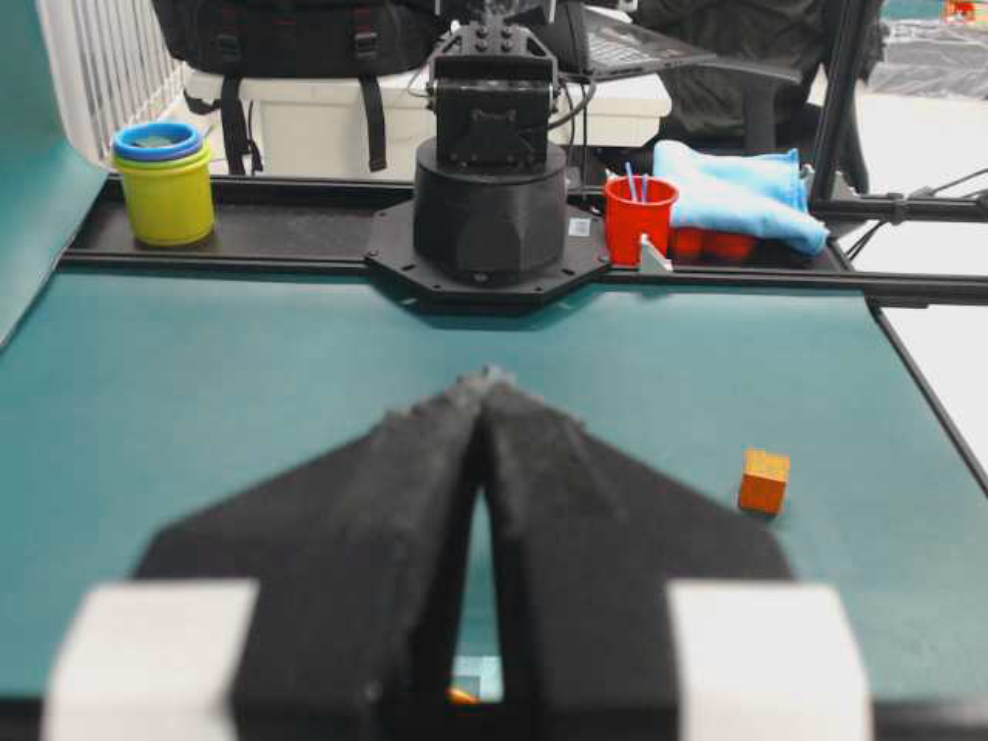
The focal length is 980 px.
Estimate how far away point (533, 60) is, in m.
0.685
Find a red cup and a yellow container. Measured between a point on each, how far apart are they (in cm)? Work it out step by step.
Red cup: at (641, 216), depth: about 81.6 cm
Yellow container: at (164, 186), depth: about 83.3 cm
Gap in the image plane: about 40.3 cm
Depth gap = 83.3 - 81.6 = 1.7 cm
Total distance = sqrt(gap in the image plane^2 + depth gap^2) = sqrt(40.3^2 + 1.7^2) = 40.3 cm
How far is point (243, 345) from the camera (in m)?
0.731
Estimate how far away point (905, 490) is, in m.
0.600
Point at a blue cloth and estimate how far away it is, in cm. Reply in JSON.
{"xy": [734, 195], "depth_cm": 88.0}
